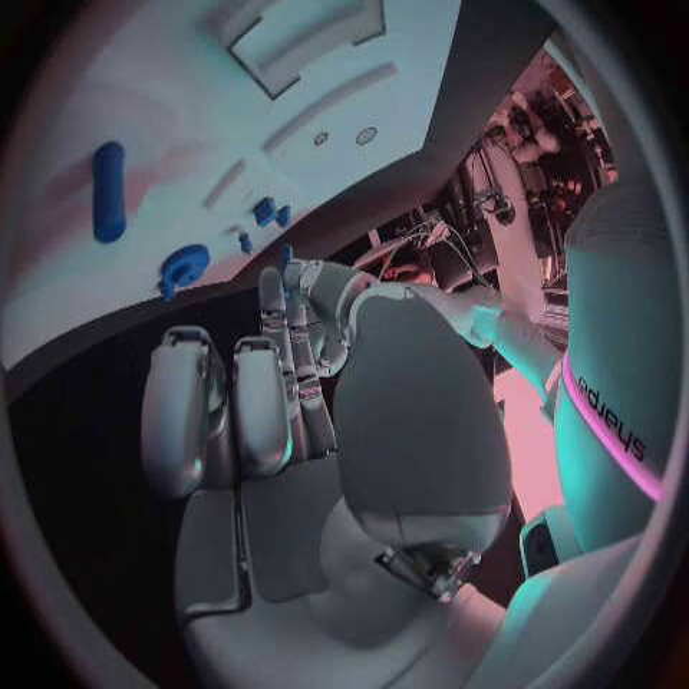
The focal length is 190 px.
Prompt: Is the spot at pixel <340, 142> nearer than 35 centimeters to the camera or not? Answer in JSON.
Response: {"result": true}

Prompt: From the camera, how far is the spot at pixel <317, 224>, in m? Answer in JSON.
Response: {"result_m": 0.350}

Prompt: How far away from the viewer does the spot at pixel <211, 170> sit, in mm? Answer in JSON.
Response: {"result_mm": 102}

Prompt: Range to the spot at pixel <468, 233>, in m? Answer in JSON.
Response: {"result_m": 0.509}

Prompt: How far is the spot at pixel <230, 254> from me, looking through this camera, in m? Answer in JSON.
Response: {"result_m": 0.253}

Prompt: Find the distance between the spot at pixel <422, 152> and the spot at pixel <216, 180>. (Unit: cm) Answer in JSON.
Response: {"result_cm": 28.7}

